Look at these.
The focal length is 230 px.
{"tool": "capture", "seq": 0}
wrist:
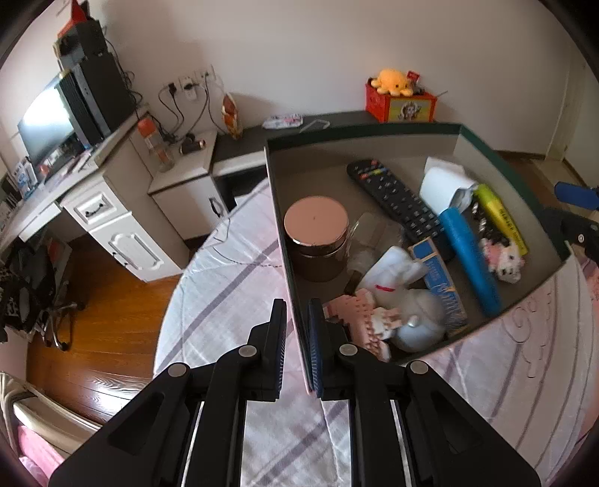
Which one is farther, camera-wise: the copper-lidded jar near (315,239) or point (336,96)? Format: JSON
{"estimate": "point (336,96)"}
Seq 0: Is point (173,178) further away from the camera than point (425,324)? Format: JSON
{"estimate": true}
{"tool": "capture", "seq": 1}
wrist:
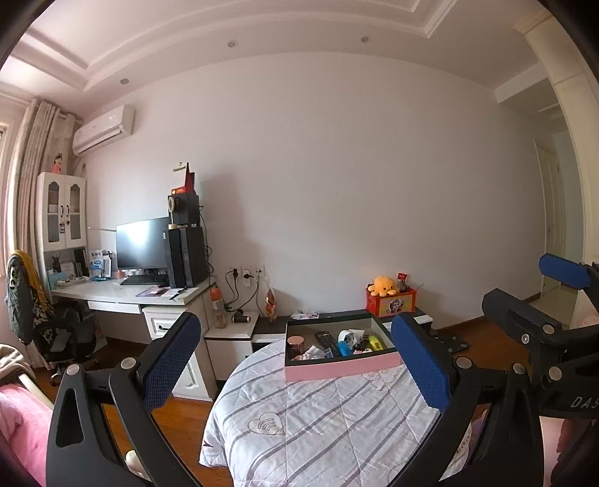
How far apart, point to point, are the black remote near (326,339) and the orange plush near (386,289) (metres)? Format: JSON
{"estimate_m": 0.956}
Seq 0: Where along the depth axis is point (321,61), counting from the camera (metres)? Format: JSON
{"estimate_m": 0.823}
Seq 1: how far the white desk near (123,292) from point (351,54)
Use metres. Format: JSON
{"estimate_m": 2.622}
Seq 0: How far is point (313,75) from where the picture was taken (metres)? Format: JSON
{"estimate_m": 0.881}
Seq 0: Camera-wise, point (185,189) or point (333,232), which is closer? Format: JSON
{"estimate": "point (333,232)"}
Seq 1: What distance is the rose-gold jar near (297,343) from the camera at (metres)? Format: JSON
{"estimate_m": 0.553}
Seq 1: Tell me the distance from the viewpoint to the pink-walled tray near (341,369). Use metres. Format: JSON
{"estimate_m": 0.467}
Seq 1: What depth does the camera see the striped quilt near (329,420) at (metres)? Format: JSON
{"estimate_m": 0.331}
